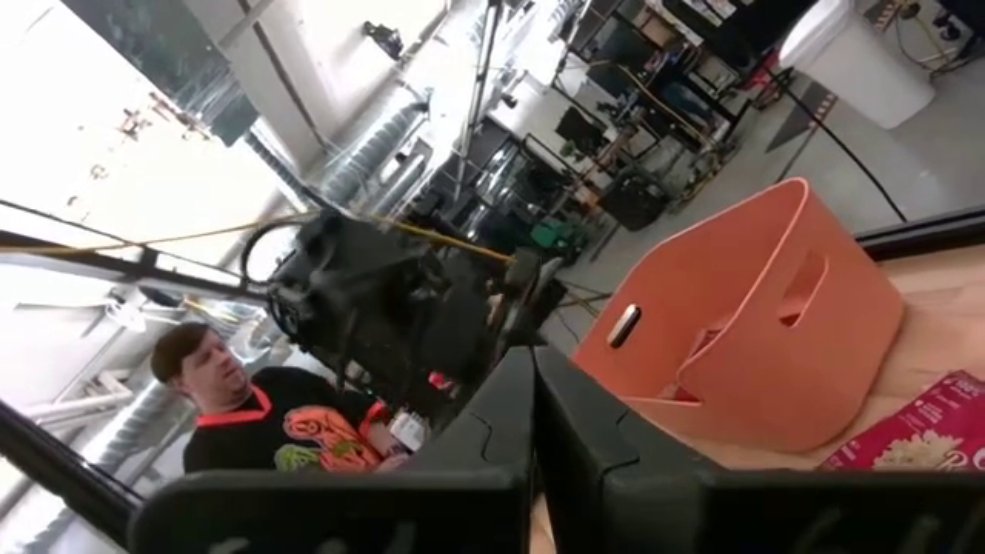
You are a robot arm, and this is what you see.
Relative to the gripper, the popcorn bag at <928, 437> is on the right.
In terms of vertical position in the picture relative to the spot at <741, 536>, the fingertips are further up.
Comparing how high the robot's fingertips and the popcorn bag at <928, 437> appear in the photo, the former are higher.
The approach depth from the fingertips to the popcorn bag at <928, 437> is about 0.133 metres.
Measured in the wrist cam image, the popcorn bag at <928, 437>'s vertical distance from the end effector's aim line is 0.124 metres down.
